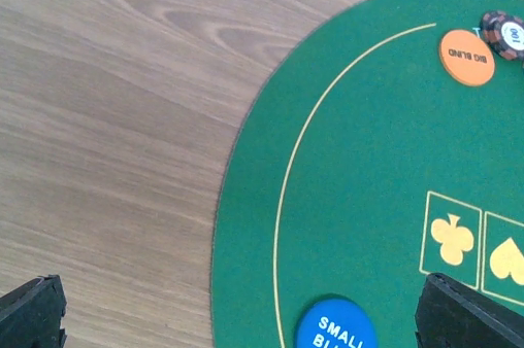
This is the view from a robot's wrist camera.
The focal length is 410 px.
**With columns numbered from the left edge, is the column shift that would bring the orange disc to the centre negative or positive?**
negative

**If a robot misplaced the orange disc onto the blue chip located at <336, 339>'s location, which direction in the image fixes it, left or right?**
right

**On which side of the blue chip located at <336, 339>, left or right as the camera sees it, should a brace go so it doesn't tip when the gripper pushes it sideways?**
right

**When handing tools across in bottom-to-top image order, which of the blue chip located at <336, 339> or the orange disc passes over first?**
the blue chip

